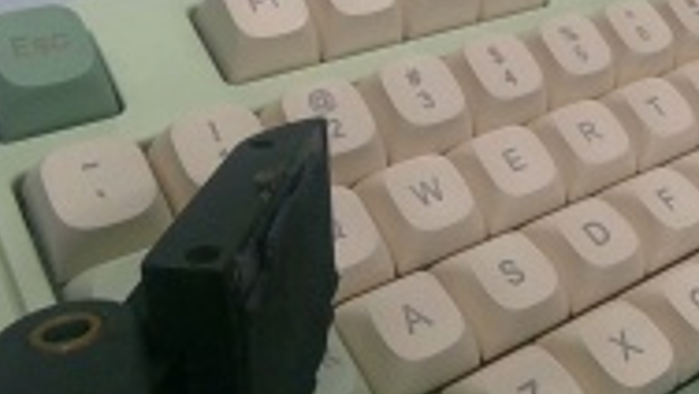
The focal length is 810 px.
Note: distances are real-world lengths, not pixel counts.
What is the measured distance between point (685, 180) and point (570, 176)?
0.91 inches

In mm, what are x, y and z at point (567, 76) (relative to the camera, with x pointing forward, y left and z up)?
(155, -43, 24)

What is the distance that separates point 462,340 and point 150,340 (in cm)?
5.9

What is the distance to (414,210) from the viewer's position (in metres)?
0.133

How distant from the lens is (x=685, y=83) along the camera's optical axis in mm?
163

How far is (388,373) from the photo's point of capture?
11.6 centimetres

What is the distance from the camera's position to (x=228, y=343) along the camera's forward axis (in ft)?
0.231

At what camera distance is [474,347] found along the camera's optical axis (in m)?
0.123

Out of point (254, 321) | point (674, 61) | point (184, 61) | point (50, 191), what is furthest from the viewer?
point (674, 61)

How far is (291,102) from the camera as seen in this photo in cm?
13.8

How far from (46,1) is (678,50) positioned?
0.476 feet

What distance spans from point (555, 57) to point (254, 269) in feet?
0.339

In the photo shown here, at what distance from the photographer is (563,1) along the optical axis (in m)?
0.178

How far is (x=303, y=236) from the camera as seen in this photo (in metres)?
0.084

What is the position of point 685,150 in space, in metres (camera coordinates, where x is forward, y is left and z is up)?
(0.157, -0.069, 0.009)

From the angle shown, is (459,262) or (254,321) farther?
(459,262)

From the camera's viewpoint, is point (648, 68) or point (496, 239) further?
point (648, 68)

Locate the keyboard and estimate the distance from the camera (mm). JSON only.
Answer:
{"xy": [522, 146], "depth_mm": 144}
